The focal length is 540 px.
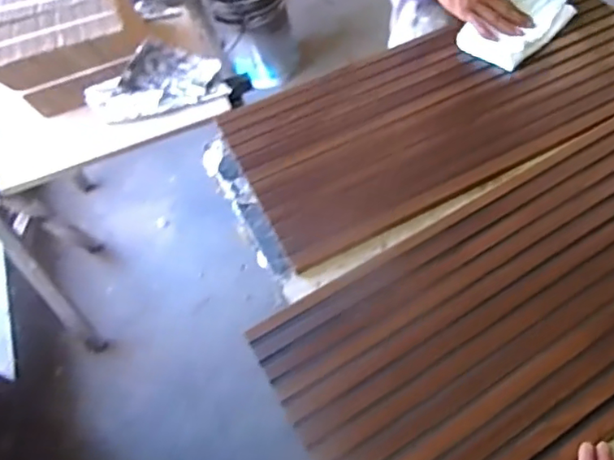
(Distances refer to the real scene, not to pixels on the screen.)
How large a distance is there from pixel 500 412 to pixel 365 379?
0.168 m

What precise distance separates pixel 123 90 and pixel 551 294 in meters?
1.196

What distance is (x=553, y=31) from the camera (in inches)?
37.42

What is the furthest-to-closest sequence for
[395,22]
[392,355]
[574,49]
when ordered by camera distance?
[395,22] → [574,49] → [392,355]

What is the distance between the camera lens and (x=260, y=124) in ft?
3.177

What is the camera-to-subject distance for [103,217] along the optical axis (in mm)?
2123

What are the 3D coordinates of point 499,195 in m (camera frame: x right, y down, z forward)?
(0.288, -0.052, 0.762)

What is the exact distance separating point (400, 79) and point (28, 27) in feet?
3.273

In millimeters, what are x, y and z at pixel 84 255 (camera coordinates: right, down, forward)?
(-701, 93, 1990)

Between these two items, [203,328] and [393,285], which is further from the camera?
[203,328]

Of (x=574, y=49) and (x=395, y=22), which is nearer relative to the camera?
(x=574, y=49)

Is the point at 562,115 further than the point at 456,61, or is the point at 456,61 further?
the point at 456,61

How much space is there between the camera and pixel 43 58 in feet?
4.788

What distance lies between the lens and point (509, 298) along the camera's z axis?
2.163 ft

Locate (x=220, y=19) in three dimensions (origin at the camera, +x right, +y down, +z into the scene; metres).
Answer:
(-0.293, -0.782, 2.209)

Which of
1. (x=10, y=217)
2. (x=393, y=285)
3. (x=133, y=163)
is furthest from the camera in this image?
(x=133, y=163)

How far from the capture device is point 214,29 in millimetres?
2288

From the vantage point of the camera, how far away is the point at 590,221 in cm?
68.6

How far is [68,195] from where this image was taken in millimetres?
2153

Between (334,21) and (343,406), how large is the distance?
2.250 meters

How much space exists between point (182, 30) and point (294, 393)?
4.644ft

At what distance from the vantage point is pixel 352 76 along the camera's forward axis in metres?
1.029

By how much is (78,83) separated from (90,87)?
3.0 cm
